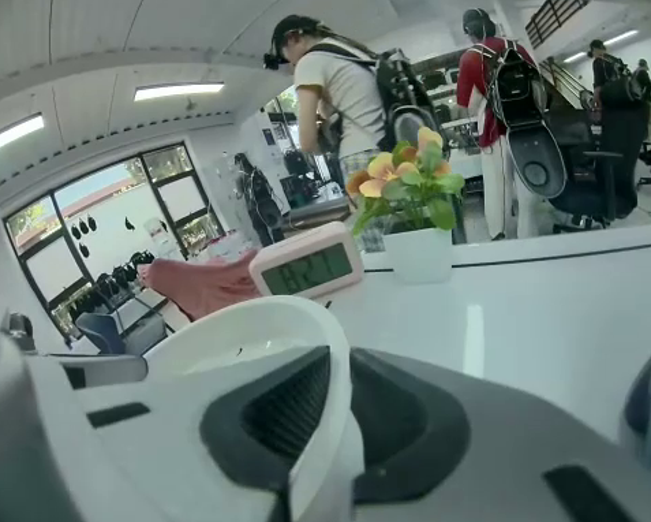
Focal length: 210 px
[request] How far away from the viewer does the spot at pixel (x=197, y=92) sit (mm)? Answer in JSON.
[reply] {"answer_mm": 1949}
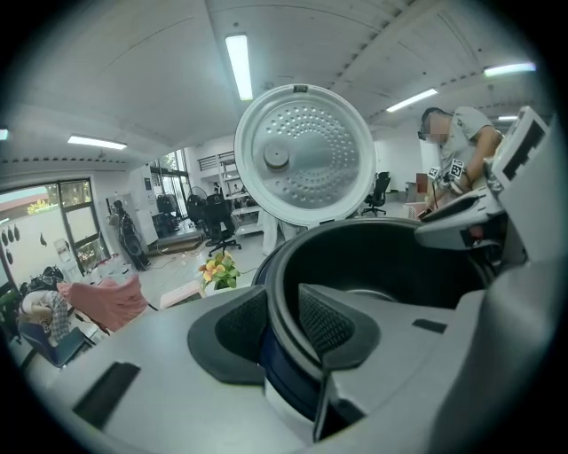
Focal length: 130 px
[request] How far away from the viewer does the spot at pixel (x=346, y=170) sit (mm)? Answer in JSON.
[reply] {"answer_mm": 240}
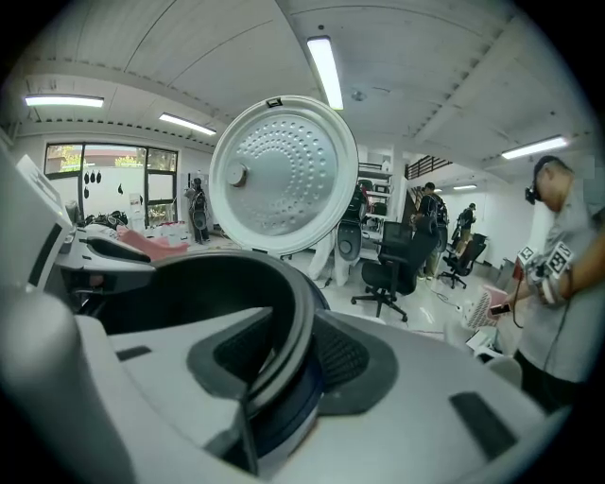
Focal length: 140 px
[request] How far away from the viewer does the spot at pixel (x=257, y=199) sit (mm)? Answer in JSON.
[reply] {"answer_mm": 236}
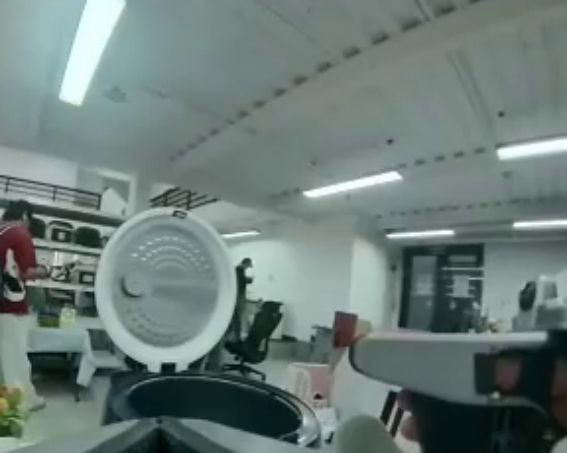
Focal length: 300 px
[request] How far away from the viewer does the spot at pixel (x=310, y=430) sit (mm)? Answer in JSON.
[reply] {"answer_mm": 319}
